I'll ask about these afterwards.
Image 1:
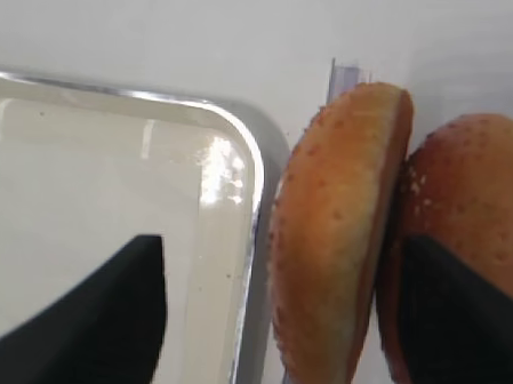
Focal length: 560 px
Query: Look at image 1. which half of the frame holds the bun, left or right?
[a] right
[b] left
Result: a
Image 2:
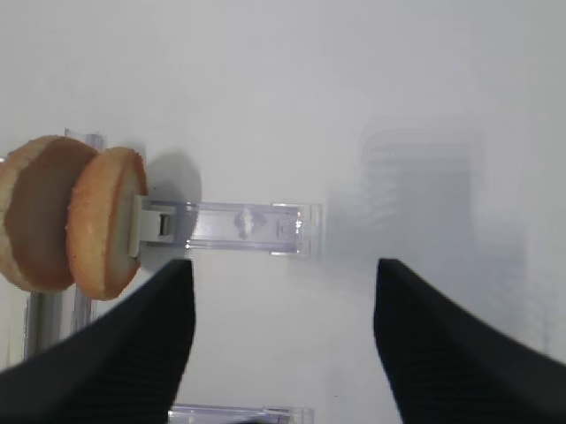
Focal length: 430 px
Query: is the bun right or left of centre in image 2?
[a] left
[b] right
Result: a
